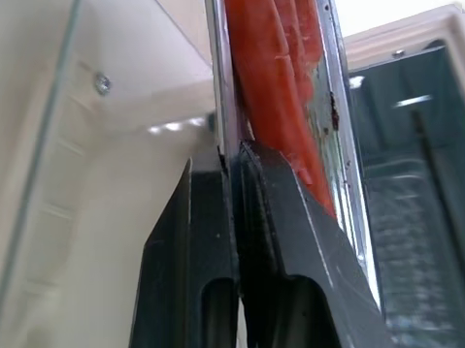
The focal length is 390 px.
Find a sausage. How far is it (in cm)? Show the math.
Position in the image: (259, 51)
Opposite edges: (246, 109), (297, 94)
Span in pixels = √((297 - 246)² + (109 - 94)²) = 53 px
True span ≈ 1.4 cm
Distance from the camera = focal length × true span / span in pixels = 390 × 1.4 / 53 = 10.3 cm
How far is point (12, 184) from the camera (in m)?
0.164
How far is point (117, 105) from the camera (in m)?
0.245
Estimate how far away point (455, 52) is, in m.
0.217
